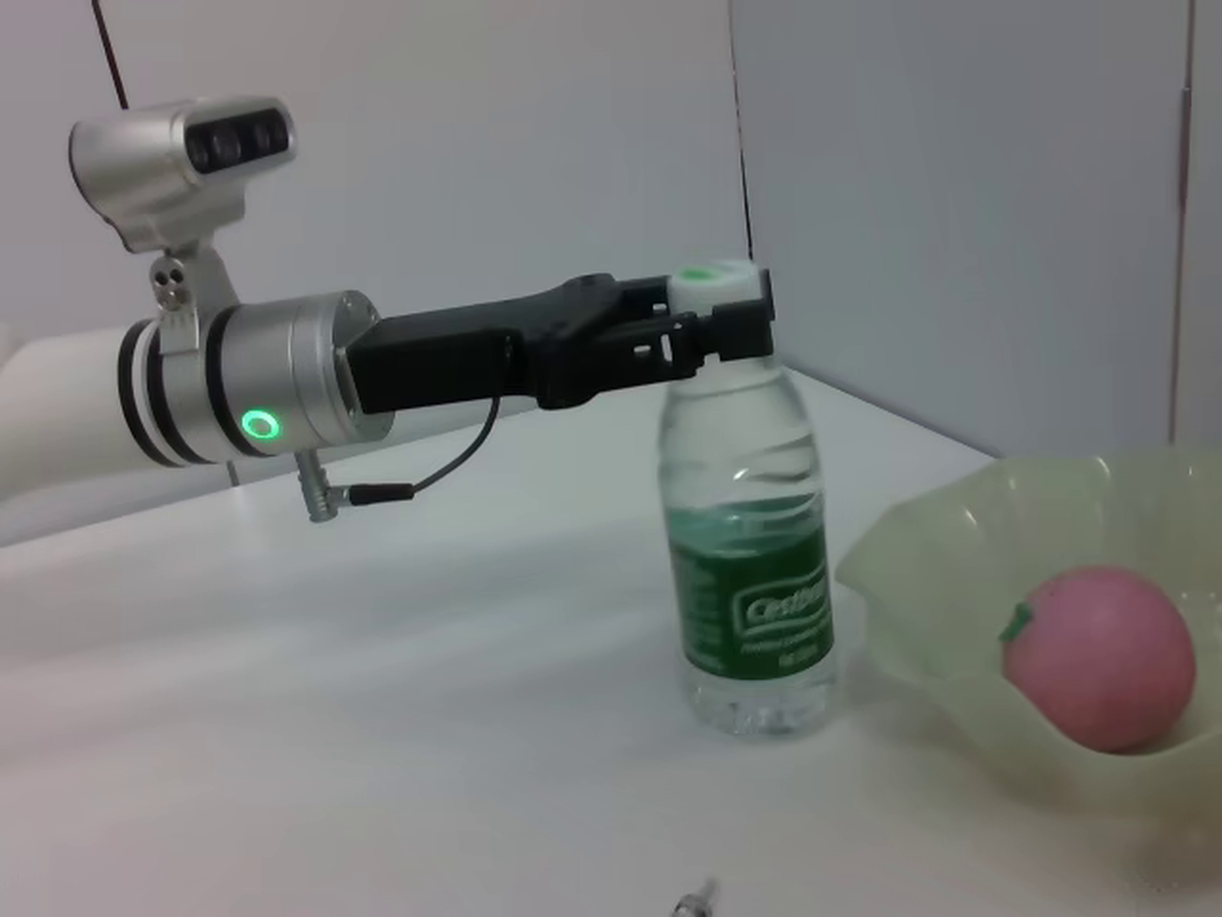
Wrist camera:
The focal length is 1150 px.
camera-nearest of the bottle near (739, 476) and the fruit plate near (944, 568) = the bottle
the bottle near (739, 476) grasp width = 56mm
